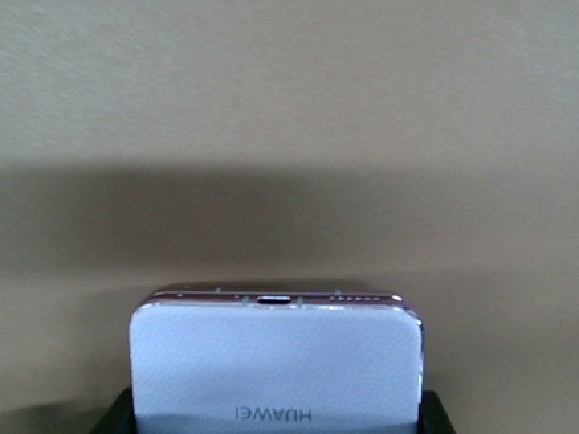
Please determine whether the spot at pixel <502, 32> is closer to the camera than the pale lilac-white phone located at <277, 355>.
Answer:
nope
